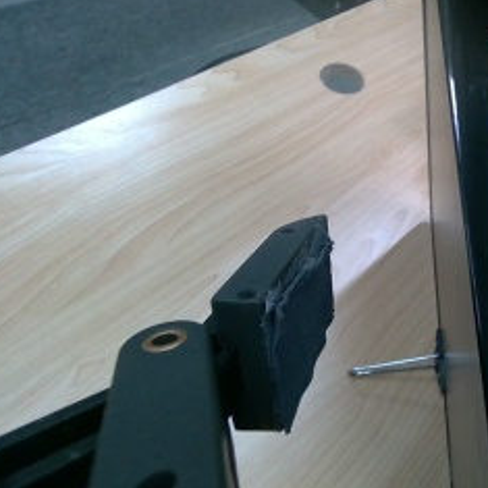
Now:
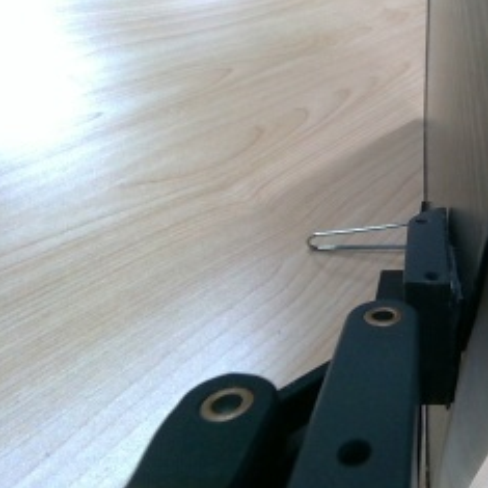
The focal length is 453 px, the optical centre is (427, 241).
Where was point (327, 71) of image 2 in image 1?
[385, 192]
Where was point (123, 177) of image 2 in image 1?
hidden
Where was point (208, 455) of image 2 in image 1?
on the gripper
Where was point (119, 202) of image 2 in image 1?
hidden
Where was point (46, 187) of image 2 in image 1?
hidden
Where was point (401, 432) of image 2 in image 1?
on the gripper
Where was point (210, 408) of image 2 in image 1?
on the gripper
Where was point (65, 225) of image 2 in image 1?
hidden
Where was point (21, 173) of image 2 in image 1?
hidden
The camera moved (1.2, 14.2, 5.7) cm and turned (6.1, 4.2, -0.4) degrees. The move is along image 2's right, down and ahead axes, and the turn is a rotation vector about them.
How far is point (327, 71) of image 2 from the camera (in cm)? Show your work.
Same point in image 1: (385, 192)
Lens distortion: small
Corrected for the turn = (385, 192) rotated by (-6.1, -4.2, 0.4) degrees = (352, 240)
Parallax in y = 240 - 71 = 169 px
Pixels from centre = 240 - 241 = -1 px
Depth = (focal length * move down - pixels from centre * move ahead) / parallax = (453 * 14.2 - (-1) * 5.7) / 169 = (6432.6 - (-5.7)) / 169 = 6438.3 / 169 = 38.1 cm
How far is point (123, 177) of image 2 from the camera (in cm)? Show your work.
Same point in image 1: hidden, so can't triangulate
Depth by eye ≈ 25.9 cm
